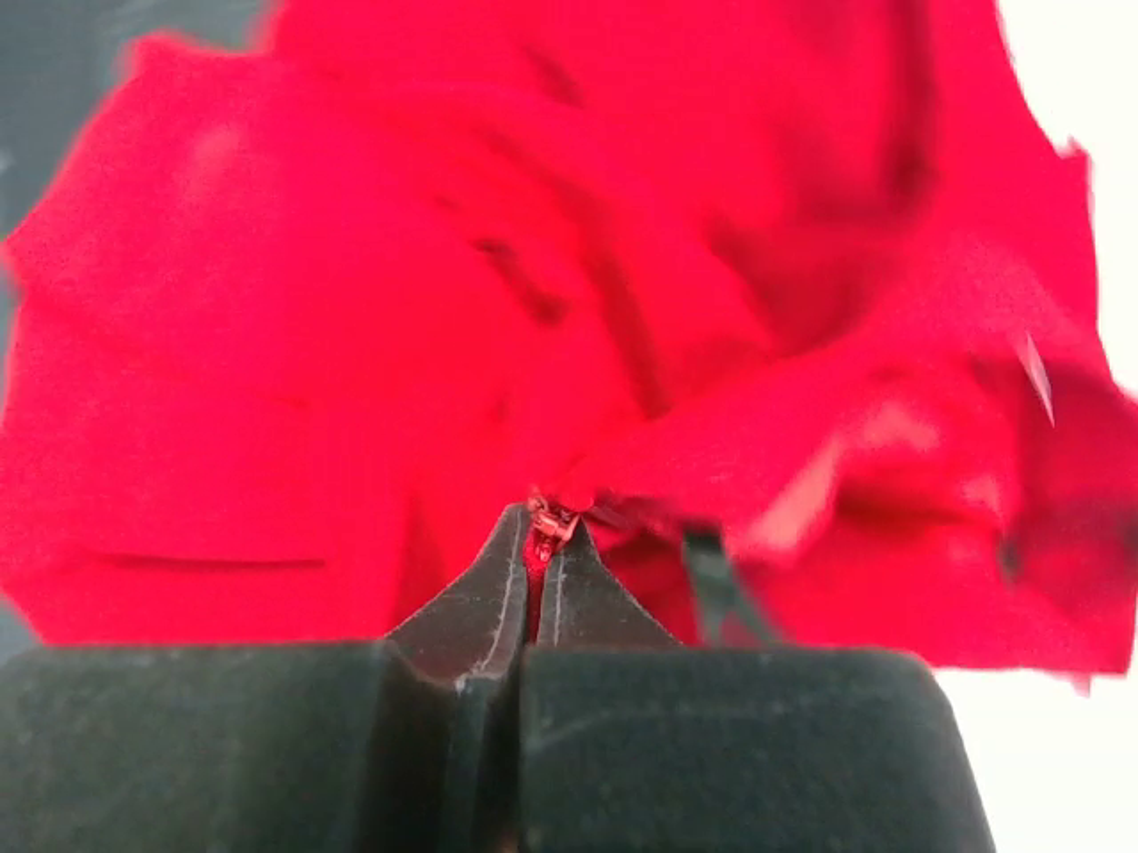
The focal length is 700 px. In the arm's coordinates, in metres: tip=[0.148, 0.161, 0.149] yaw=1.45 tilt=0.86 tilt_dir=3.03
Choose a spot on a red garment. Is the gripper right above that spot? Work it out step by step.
Red garment: pixel (729, 265)
Spot straight below the gripper: (560, 487)
Offset right in the image ≈ 0.062 m
Offset up in the image ≈ 0.079 m
Image right, in the arm's axes = (cos(yaw), sin(yaw)) = (cos(1.45), sin(1.45)) = (0.121, 0.993)
Image up, in the arm's axes = (-sin(yaw), cos(yaw)) = (-0.993, 0.121)
Move = offset right · image right + offset up · image up = 0.062 · (0.121, 0.993) + 0.079 · (-0.993, 0.121) = (-0.071, 0.071) m
Goal = tip + move = (0.148, 0.161) + (-0.071, 0.071) = (0.077, 0.232) m
Distance to move = √((-0.071)² + 0.071²) = 0.100 m
Lined up (within 0.02 m)? 0.100 ≥ 0.02, so no
